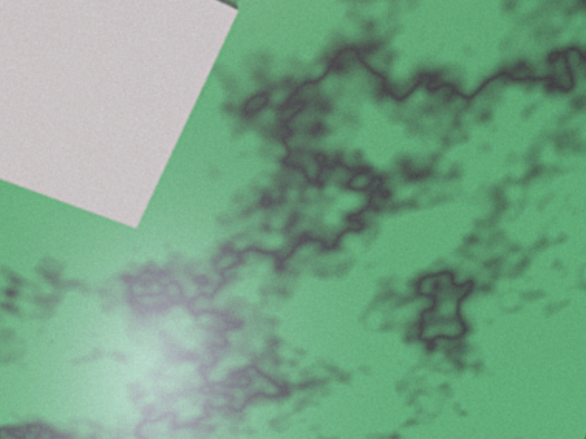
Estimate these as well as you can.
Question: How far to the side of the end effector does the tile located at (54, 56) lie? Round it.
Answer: Roughly 5 centimetres to the left.

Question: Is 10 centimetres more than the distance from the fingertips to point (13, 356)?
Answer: No.

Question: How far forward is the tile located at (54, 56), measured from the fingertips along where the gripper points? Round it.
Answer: 9 centimetres from the fingertips.

